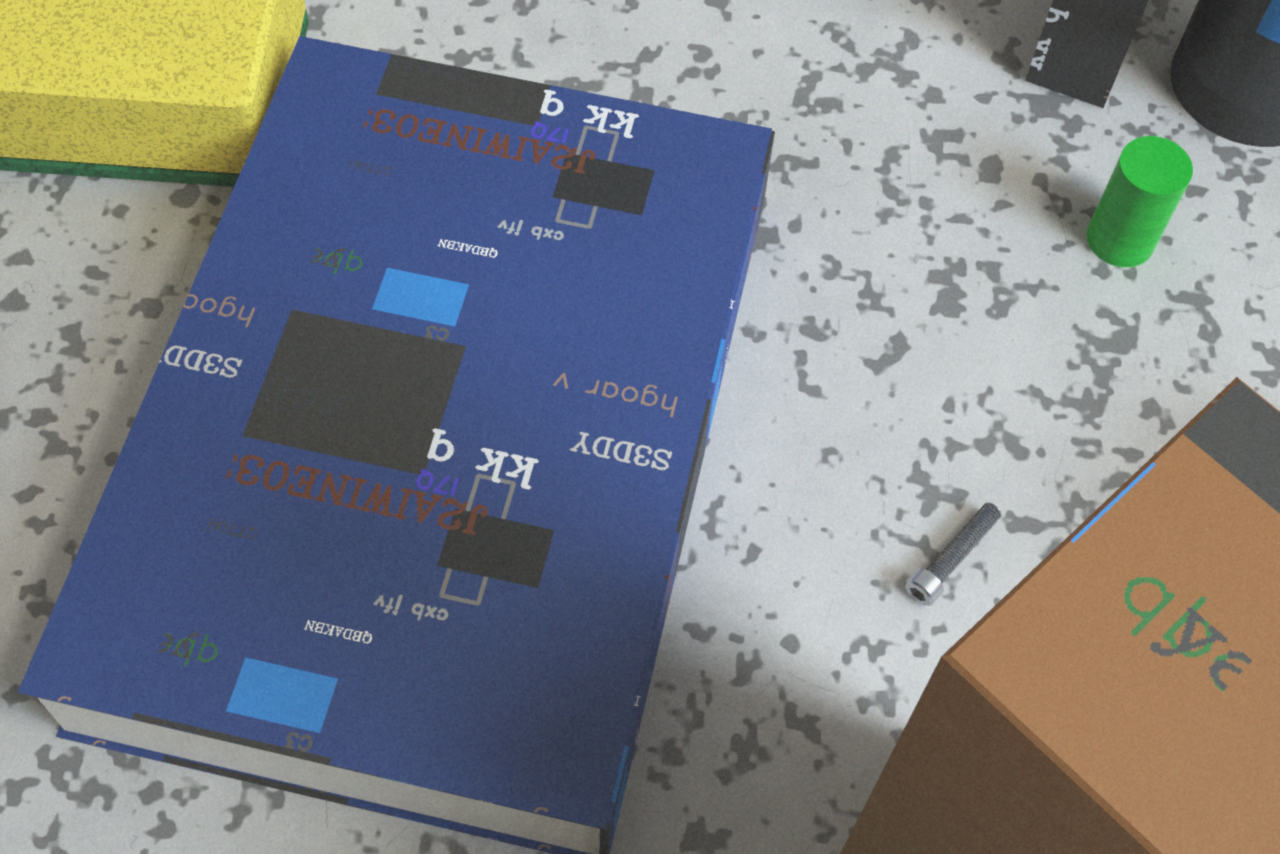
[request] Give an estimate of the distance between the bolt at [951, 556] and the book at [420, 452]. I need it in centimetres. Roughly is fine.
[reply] 14 cm
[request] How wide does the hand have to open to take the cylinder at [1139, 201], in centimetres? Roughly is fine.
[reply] 2 cm
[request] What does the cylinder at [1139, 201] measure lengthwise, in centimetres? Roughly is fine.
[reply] 4 cm
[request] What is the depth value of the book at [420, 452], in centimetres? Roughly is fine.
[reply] 43 cm
